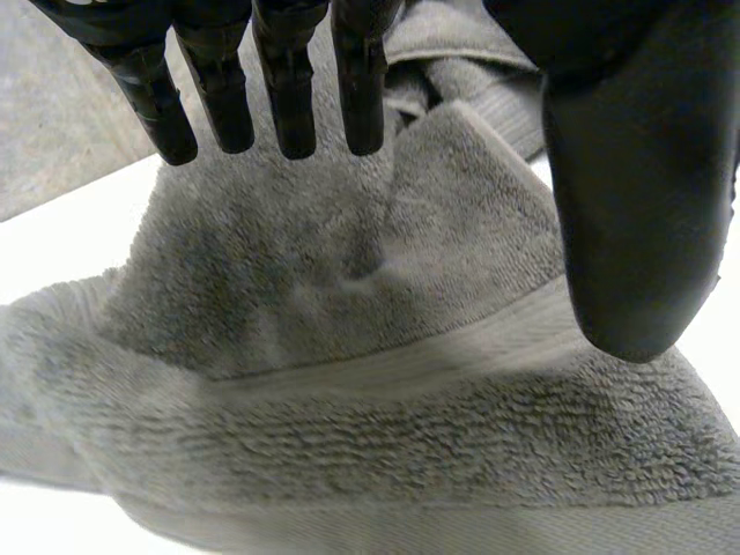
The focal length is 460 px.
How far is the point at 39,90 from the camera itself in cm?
56.6

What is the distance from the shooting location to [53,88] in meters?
0.574

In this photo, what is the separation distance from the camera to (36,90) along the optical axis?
56.5 centimetres

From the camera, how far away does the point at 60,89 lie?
1.896 feet

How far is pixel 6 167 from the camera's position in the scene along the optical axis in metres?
0.572

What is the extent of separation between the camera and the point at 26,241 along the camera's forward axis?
52.2 centimetres

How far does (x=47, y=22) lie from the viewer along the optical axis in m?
0.551

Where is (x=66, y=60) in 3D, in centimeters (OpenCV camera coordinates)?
(-38.7, -28.1, 57.2)

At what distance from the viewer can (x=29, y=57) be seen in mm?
551

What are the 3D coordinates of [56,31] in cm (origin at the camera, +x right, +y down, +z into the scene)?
(-39.0, -31.0, 55.8)

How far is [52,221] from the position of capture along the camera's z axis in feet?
1.809
